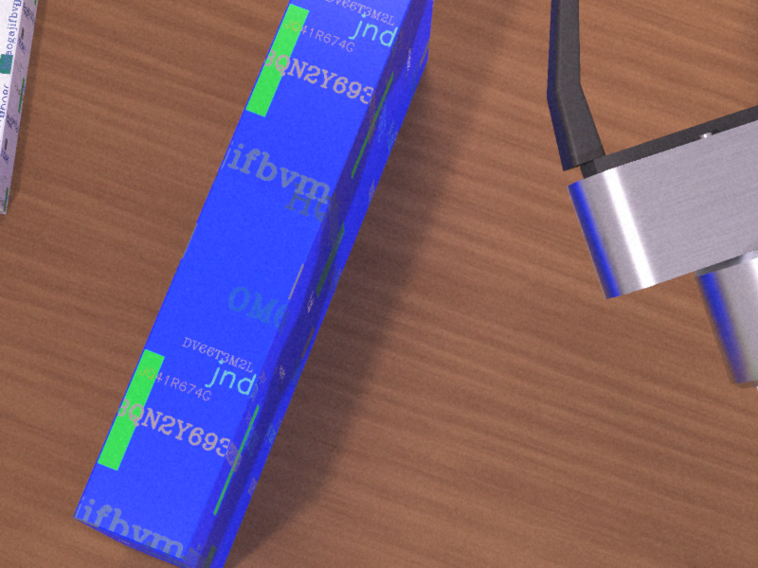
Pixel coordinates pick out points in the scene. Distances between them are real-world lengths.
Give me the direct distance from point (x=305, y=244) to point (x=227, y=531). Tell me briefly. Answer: approx 0.191 m
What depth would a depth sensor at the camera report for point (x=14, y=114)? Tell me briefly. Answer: Approximately 1.081 m.
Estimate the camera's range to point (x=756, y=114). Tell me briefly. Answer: Roughly 0.779 m.
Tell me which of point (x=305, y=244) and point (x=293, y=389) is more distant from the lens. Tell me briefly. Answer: Farther: point (x=293, y=389)
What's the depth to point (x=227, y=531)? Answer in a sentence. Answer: It's about 1.002 m away.
